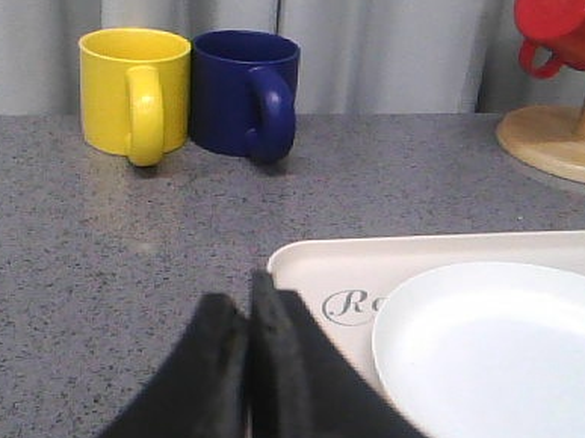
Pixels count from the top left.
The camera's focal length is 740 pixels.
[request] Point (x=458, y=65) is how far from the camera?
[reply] The camera is 0.70 meters from point (x=458, y=65).
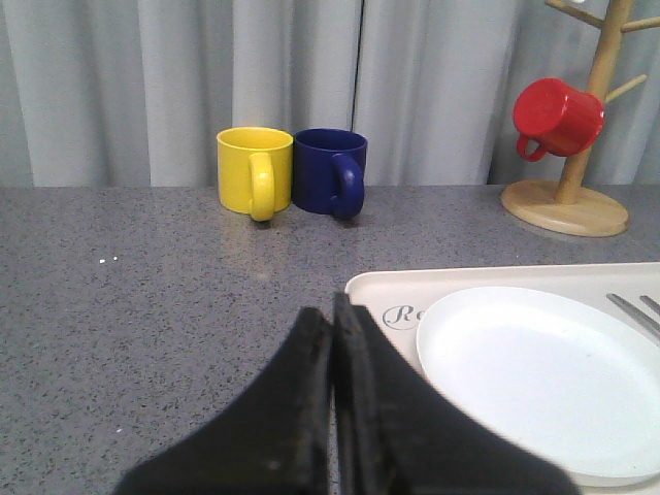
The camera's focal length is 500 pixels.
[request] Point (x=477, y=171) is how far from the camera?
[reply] The camera is 0.71 meters from point (x=477, y=171).
